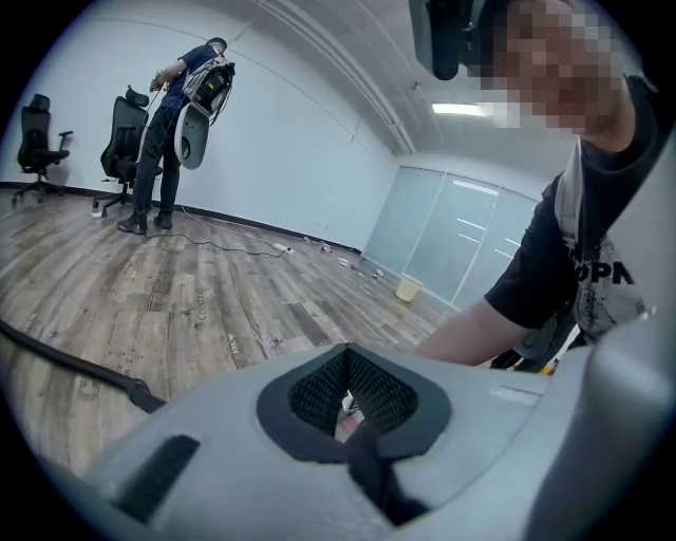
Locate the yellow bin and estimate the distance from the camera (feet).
x=407, y=287, 5.7 feet
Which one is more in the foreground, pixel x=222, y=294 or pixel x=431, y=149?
pixel x=222, y=294
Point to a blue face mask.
no blue face mask visible
